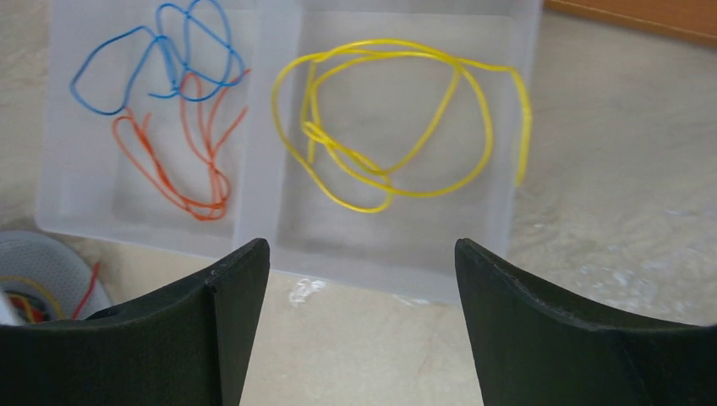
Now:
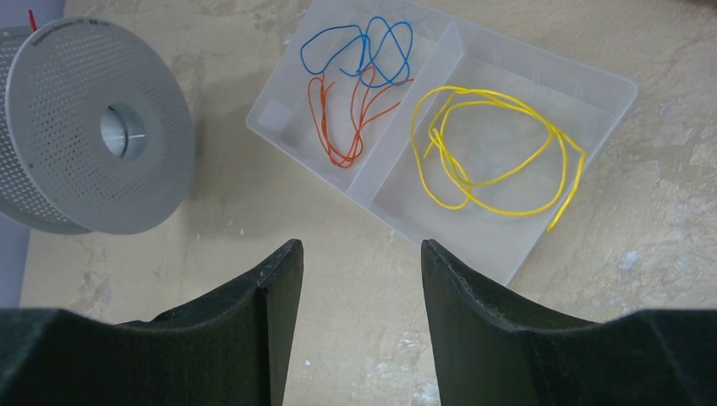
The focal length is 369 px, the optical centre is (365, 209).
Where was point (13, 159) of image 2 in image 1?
out of view
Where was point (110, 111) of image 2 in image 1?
out of view
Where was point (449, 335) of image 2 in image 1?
on the gripper
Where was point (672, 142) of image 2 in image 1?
out of view
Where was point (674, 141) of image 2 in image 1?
out of view
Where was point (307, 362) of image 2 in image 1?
out of view
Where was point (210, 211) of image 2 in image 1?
out of view
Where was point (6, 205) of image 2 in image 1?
out of view
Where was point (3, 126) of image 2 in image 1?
out of view
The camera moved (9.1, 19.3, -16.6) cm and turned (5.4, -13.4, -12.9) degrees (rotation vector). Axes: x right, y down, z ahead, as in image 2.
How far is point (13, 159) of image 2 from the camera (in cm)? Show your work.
Same point in image 1: out of view, so can't triangulate
Estimated depth ≈ 29.3 cm
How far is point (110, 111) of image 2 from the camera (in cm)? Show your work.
Same point in image 1: out of view, so can't triangulate
Estimated depth ≈ 35.3 cm
